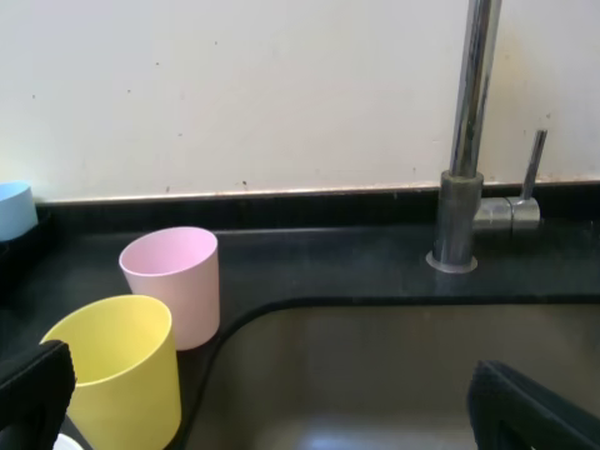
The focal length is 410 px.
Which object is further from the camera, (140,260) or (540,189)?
(540,189)

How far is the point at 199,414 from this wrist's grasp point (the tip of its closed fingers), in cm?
23.1

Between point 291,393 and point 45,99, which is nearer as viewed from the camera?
point 291,393

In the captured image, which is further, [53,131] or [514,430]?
[53,131]

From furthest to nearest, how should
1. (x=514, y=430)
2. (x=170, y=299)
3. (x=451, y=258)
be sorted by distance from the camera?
(x=451, y=258) → (x=170, y=299) → (x=514, y=430)

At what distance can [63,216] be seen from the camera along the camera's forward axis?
0.555 metres

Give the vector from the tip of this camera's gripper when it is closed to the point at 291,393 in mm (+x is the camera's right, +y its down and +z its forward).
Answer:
(-1, 114, 250)

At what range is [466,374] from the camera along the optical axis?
0.352 meters

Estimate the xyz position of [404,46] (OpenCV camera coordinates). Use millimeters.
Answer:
(120, -206, 480)

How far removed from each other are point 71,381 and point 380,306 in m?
0.330

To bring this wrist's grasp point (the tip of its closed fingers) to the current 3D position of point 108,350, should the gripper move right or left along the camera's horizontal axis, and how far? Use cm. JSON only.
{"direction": "left", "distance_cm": 12.7}

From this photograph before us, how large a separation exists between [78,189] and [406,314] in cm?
47.5

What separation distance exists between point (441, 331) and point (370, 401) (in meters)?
0.092

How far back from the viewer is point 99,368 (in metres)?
0.266

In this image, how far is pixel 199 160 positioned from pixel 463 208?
1.088 ft

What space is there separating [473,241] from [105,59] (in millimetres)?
477

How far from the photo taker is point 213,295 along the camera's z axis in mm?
346

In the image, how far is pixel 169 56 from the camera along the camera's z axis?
488 millimetres

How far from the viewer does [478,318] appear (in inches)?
15.03

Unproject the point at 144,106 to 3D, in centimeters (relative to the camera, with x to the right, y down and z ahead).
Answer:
(-20.1, -15.3, 51.5)

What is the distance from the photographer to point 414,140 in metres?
0.527

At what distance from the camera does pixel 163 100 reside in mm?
511

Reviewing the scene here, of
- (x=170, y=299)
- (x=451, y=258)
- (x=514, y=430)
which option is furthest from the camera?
(x=451, y=258)

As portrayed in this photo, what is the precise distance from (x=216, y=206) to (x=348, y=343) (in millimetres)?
268

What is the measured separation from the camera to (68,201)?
561mm

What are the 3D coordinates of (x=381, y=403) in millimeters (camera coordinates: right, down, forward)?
(67, 147, 340)

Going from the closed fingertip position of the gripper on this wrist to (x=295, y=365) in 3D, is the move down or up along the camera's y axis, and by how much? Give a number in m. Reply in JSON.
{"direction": "down", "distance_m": 0.095}
